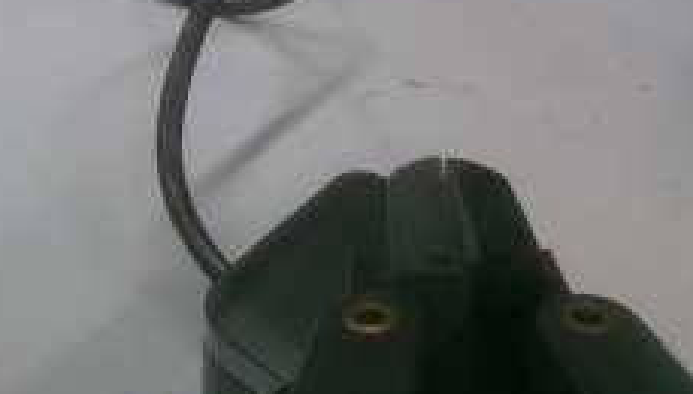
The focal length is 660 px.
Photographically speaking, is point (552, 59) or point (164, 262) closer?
point (164, 262)

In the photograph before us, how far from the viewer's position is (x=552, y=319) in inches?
2.83

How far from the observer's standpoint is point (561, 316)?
0.072m

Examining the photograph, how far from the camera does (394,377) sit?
6.5cm

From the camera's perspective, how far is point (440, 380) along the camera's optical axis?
0.256ft

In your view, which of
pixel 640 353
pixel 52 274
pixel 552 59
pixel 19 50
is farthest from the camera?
pixel 552 59

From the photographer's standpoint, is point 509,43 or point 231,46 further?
point 509,43

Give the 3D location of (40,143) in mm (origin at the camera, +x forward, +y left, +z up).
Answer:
(230, 105, 18)

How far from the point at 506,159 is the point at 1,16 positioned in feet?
0.708

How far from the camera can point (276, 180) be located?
0.781 feet

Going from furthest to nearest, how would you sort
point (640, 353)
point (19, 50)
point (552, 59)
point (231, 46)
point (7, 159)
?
point (552, 59)
point (231, 46)
point (19, 50)
point (7, 159)
point (640, 353)

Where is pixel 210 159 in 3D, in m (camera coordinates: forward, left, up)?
(0.239, 0.049, 0.014)

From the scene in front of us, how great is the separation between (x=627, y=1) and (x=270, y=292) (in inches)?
13.69

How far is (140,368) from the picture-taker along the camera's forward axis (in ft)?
0.596

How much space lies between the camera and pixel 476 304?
0.079m

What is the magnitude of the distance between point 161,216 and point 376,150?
87 mm

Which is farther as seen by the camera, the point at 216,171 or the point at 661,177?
the point at 661,177

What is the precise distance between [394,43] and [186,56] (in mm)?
142

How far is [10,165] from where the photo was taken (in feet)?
0.725

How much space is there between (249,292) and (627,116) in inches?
9.38

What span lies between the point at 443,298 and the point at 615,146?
0.239m

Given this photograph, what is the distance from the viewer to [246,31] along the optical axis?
297 millimetres

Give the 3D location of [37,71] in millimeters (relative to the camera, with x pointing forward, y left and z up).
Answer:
(254, 118, 48)
